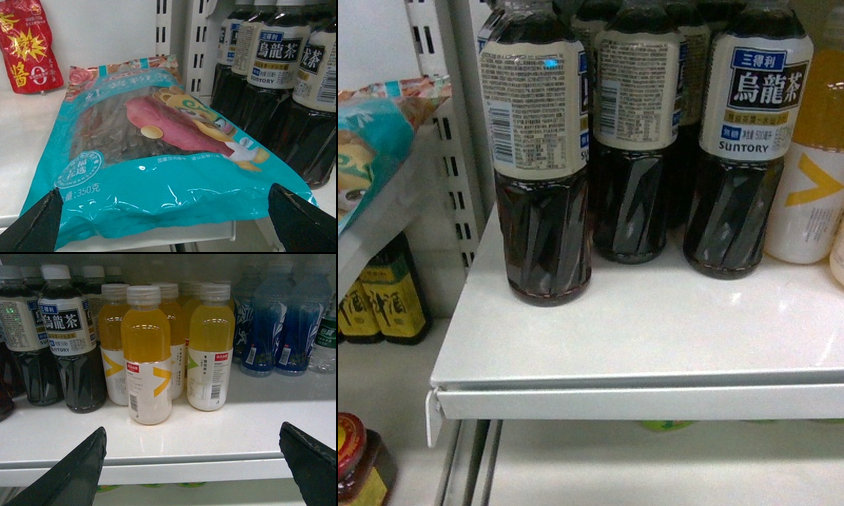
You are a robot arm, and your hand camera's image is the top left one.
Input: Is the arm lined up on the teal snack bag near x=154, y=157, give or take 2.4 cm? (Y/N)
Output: N
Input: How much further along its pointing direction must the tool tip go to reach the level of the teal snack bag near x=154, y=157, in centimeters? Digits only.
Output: 9.0
